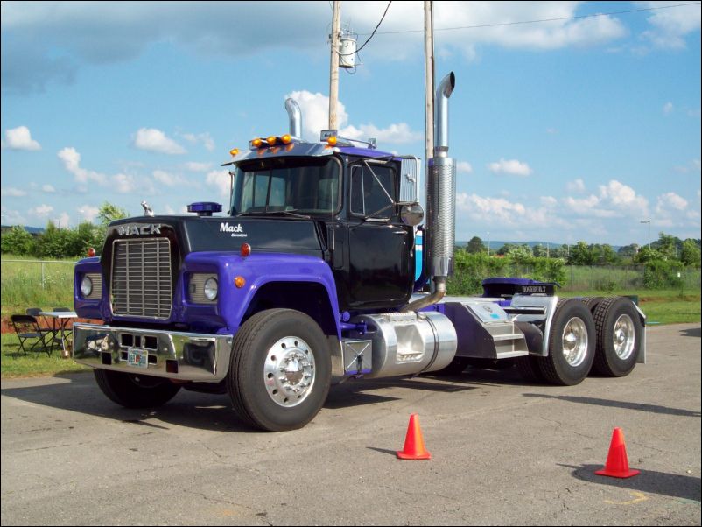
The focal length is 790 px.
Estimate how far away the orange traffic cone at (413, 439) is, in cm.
636.3
